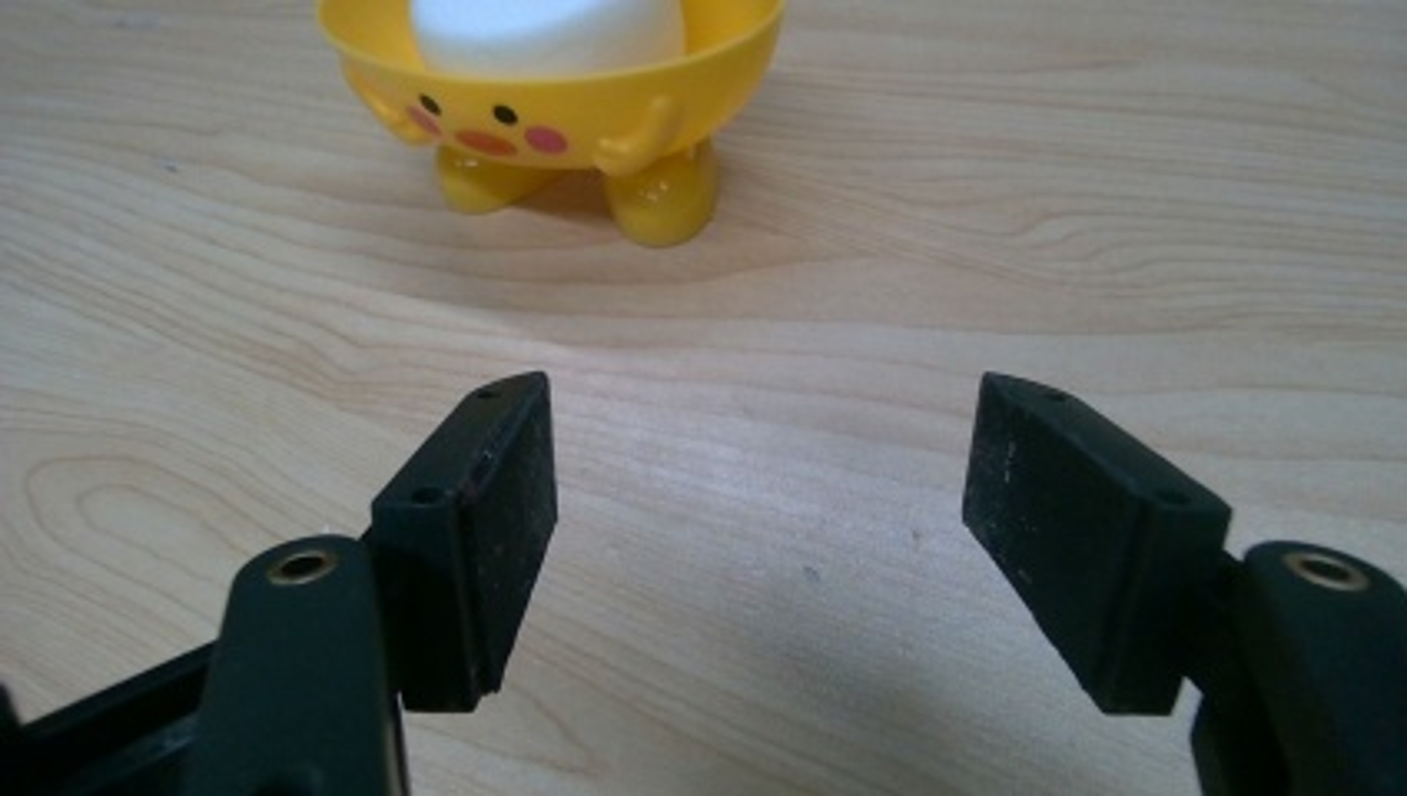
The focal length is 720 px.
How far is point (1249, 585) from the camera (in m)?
0.06
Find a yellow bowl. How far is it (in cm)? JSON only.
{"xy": [622, 124], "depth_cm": 16.0}
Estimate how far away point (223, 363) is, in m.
0.20
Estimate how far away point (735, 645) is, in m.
0.14
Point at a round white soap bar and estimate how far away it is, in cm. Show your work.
Location: (482, 38)
Endpoints: (416, 38), (681, 38)
Apparent span = 681 - 416 = 265 px
Physical span ≈ 6.1 cm
Depth = focal length · physical span / apparent span = 720 · 6.1 / 265 = 16.6 cm
